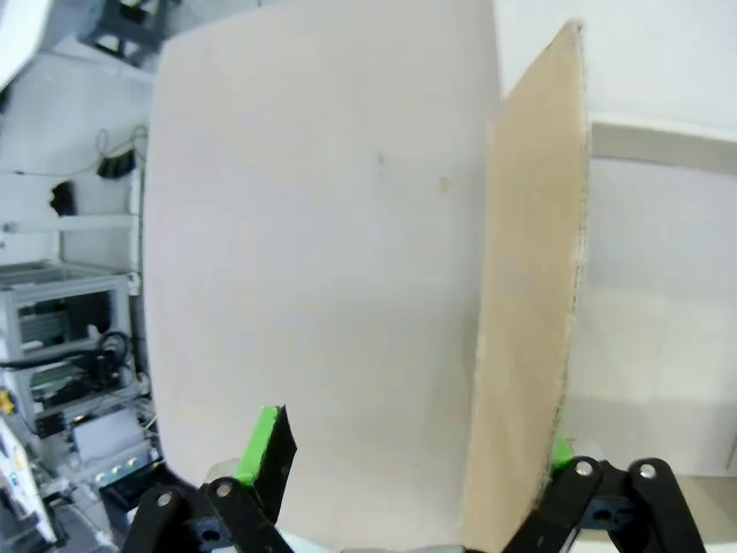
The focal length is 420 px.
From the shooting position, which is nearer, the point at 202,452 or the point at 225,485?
the point at 225,485

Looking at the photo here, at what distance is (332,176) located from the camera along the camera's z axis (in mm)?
361

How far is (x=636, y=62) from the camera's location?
23.3 cm

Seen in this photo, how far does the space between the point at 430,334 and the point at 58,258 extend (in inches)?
109.93

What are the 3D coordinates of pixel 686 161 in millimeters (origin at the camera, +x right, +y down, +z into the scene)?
(221, -84, 222)

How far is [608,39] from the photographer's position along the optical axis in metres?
0.239

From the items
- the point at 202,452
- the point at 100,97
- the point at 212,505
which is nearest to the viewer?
the point at 212,505

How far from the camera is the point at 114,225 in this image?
1.724 metres

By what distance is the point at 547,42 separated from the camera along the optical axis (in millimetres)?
177

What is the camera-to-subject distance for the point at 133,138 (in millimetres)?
1820

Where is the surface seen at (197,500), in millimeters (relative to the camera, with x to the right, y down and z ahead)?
(-44, 57, 92)

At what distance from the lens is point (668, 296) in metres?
0.256

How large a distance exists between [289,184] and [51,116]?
124.78 inches

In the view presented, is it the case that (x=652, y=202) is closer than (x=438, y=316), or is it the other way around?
(x=652, y=202)

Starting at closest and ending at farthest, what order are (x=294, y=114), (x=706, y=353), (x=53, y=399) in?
(x=706, y=353), (x=294, y=114), (x=53, y=399)

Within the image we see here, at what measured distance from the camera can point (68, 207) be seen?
2174 mm

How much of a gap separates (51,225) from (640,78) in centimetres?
203.8

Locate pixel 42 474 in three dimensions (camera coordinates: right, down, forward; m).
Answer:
(-1.490, 0.872, 1.338)

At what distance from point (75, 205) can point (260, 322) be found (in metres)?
2.489

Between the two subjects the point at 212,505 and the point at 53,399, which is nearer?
the point at 212,505

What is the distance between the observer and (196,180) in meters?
0.433

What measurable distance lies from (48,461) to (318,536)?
184.8cm

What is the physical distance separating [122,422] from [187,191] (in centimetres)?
190.4
